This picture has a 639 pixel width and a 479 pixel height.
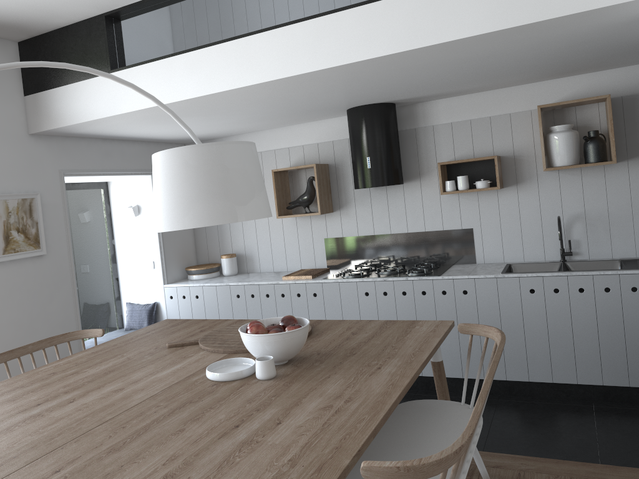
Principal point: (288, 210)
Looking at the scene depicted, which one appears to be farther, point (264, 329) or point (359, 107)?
point (359, 107)

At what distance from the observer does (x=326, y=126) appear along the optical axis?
16.8 ft

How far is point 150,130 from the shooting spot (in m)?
4.60

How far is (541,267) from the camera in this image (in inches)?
167

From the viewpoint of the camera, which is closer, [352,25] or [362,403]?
[362,403]

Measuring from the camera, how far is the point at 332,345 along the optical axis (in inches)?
102

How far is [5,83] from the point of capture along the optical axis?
4020mm

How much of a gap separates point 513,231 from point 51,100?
369cm

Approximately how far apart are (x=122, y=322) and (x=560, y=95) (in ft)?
14.8

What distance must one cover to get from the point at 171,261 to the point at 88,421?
141 inches

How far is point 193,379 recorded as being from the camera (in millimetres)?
2308

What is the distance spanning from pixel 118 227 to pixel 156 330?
2494mm

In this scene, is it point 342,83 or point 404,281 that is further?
point 404,281

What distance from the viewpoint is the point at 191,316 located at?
5243 millimetres

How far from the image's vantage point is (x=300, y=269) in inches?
209

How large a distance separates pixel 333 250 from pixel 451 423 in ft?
9.56

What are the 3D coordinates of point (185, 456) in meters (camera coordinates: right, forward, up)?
(-0.29, 1.59, -0.71)

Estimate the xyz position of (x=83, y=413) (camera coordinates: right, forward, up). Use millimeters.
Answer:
(-754, 2048, -755)

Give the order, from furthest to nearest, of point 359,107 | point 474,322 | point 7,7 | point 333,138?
point 333,138 > point 359,107 > point 474,322 > point 7,7

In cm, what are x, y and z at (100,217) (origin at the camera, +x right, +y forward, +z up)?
(-187, 550, -8)

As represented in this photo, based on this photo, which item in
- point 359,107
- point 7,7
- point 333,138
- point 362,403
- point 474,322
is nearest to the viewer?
point 362,403

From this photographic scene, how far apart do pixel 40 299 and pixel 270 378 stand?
2631 mm

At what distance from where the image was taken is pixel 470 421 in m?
1.49
